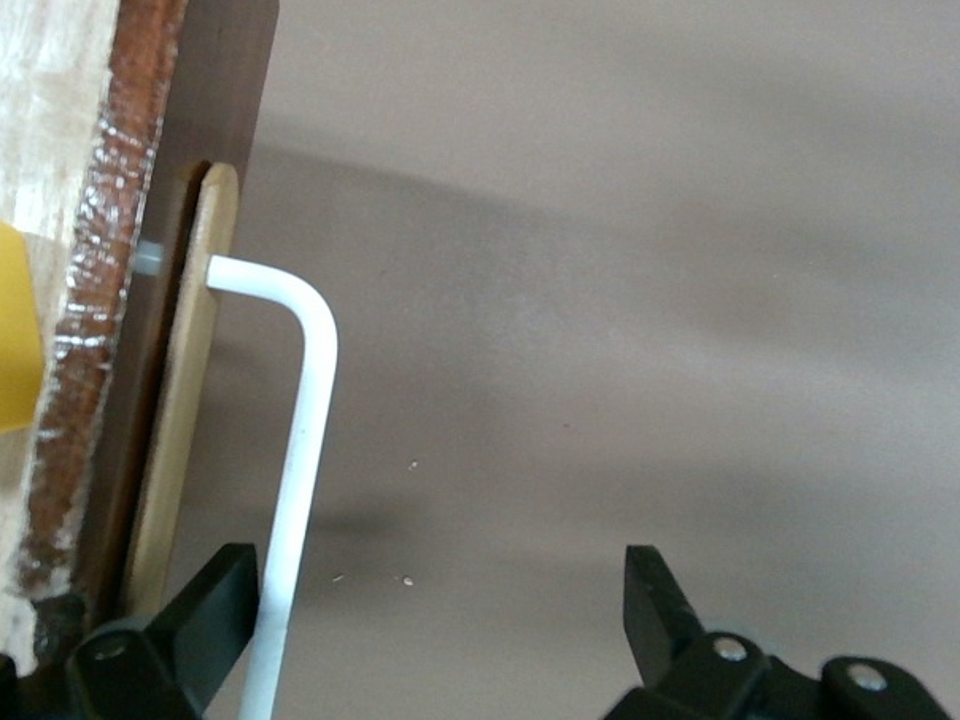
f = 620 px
Question: how much the gripper must go left-right, up-down and front-back for touching the yellow block at [5, 347]?
Options: 11.9 cm to the left, 6.1 cm up, 0.6 cm forward | 11.9 cm to the left, 6.1 cm down, 0.6 cm forward | 11.9 cm to the right, 6.1 cm down, 0.6 cm forward | 11.9 cm to the right, 6.1 cm up, 0.6 cm forward
Answer: 11.9 cm to the left, 6.1 cm up, 0.6 cm forward

